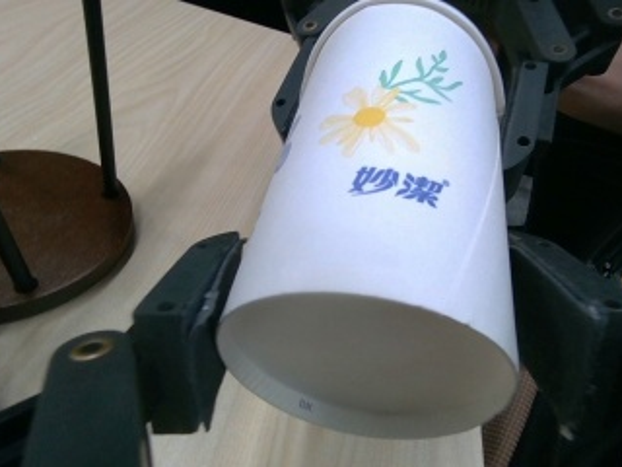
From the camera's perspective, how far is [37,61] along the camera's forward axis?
12.78 inches

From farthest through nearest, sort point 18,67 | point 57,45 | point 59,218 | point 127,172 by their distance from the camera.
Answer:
point 57,45
point 18,67
point 127,172
point 59,218

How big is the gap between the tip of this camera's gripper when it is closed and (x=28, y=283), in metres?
0.142

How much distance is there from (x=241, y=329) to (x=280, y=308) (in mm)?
12

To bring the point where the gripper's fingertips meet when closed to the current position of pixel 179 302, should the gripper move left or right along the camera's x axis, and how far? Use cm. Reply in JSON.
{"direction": "left", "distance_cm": 3.6}

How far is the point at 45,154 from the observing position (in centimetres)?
23.7

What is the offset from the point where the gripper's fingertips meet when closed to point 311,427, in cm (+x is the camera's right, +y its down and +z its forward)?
(-1.4, 7.0, 5.6)

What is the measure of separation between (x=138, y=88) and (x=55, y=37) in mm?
101

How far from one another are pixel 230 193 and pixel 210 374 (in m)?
0.194

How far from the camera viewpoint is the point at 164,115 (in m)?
0.307

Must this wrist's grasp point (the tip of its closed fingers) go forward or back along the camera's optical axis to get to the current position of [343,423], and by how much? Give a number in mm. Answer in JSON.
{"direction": "back", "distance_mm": 26}

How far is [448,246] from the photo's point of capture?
62 millimetres

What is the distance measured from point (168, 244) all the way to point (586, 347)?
0.652 feet

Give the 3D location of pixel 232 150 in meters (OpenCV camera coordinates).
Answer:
(-0.054, -0.057, 0.293)

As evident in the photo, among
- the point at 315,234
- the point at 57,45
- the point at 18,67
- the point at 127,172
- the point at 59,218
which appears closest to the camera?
the point at 315,234

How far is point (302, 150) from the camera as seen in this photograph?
7.6 centimetres

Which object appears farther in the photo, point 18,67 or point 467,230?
point 18,67

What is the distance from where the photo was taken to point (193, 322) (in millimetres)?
71

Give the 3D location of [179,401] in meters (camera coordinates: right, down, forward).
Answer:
(-0.022, 0.028, 0.072)

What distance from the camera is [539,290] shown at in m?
0.075

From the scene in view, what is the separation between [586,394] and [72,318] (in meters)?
0.188

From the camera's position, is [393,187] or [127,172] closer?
[393,187]

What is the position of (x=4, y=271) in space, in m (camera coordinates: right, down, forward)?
(-0.128, 0.016, 0.181)

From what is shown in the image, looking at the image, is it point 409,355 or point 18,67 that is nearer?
point 409,355

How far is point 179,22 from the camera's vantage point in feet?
1.416

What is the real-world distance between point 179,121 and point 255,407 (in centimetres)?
21.4

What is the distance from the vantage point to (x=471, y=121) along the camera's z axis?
0.261 ft
